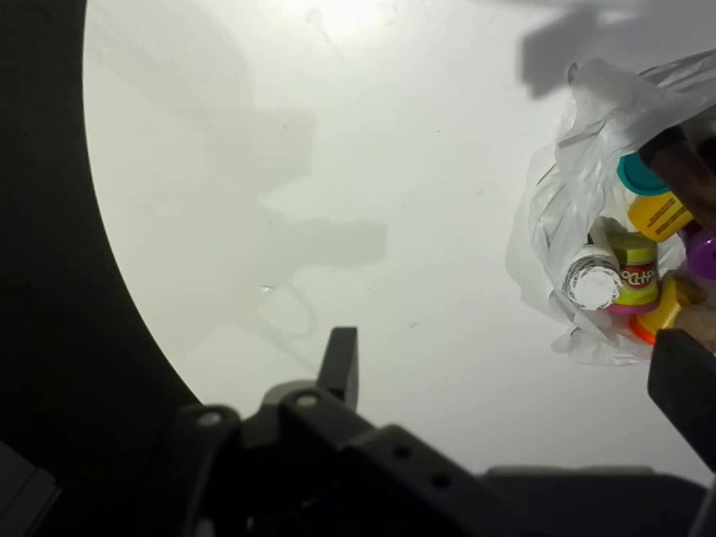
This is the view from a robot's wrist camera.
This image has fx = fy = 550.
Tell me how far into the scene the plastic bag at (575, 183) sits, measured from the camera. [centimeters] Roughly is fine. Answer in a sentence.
The camera sees the plastic bag at (575, 183) at a depth of 39 centimeters.

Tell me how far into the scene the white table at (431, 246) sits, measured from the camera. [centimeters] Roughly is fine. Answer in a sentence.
The camera sees the white table at (431, 246) at a depth of 50 centimeters.

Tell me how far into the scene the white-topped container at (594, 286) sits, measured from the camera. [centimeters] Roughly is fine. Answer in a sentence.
The camera sees the white-topped container at (594, 286) at a depth of 39 centimeters.

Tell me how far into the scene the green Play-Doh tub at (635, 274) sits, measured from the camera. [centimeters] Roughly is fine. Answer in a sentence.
The camera sees the green Play-Doh tub at (635, 274) at a depth of 43 centimeters.

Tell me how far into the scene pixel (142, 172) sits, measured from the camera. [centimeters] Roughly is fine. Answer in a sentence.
The camera sees pixel (142, 172) at a depth of 51 centimeters.

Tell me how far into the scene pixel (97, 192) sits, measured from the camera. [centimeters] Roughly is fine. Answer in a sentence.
The camera sees pixel (97, 192) at a depth of 53 centimeters.

